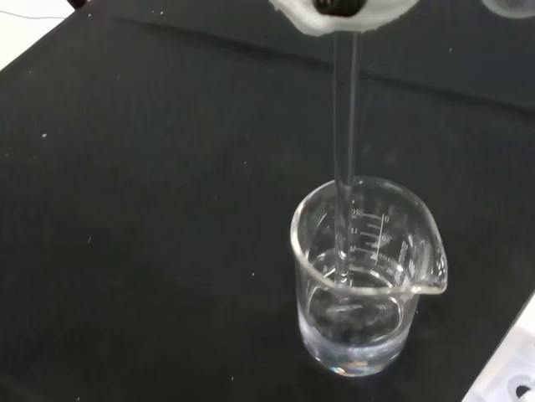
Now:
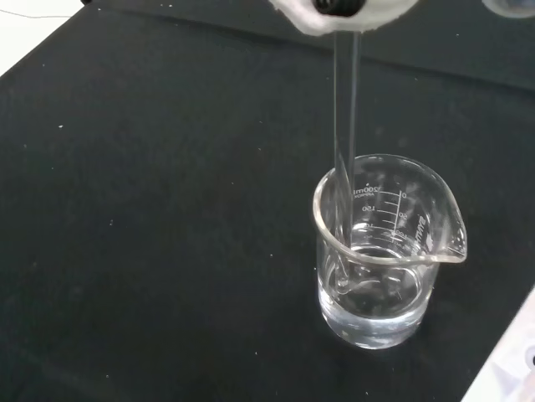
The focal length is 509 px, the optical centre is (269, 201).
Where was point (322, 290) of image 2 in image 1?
[301, 314]
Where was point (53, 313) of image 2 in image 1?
[27, 330]
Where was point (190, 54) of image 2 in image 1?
[179, 63]
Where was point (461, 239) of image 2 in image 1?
[441, 267]
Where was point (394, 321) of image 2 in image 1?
[373, 349]
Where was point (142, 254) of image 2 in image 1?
[120, 270]
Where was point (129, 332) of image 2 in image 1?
[103, 352]
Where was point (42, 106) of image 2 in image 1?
[27, 114]
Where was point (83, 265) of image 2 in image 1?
[59, 280]
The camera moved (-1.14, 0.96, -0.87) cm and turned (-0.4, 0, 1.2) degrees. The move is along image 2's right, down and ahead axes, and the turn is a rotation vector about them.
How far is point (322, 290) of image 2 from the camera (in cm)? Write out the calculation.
Match in image 1: (301, 314)
Lens distortion: small
With the camera's turn undone = (301, 314) rotated by (0.4, 0, -1.2) degrees = (303, 310)
Parallax in y = 310 - 290 = 20 px
Pixels from centre = 310 - 201 = 109 px
Depth = (focal length · move down - pixels from centre · move ahead) / parallax = (509 · 0.96 - 109 · (-0.87)) / 20 = (488.64 - (-94.83)) / 20 = 583.47 / 20 = 29.2 cm
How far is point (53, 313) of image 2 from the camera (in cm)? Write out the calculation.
Match in image 1: (27, 330)
Lens distortion: small
With the camera's turn undone = (27, 330) rotated by (0.4, 0, -1.2) degrees = (30, 331)
Parallax in x = 30 - 53 = -23 px
Pixels from centre = 30 - 269 = -239 px
Depth = (focal length · move right - pixels from centre · move ahead) / parallax = (509 · (-1.14) - (-239) · (-0.87)) / (-23) = (-580.26 - 207.93) / (-23) = -788.19 / (-23) = 34.3 cm
